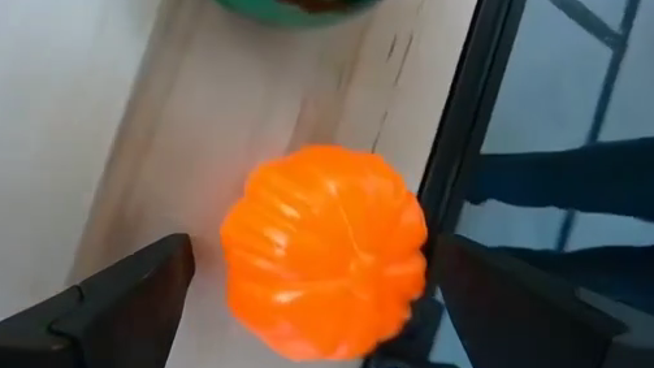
What gripper opening do I need for the ribbed orange toy fruit?
1) 0.045m
2) 0.099m
3) 0.217m
Answer:
1)
What is the depth value of the ribbed orange toy fruit?
1) 0.091m
2) 0.162m
Answer:
1)
